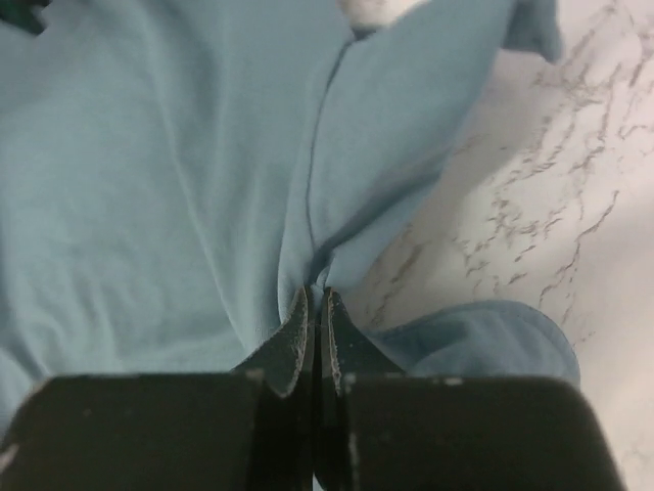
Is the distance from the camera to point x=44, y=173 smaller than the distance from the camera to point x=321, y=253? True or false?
False.
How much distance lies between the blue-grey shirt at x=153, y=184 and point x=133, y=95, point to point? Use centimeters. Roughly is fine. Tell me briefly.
About 6 cm apart.
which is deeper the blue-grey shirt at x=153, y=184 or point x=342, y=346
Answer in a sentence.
The blue-grey shirt at x=153, y=184 is the more distant one.
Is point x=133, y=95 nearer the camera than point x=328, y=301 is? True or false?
False.
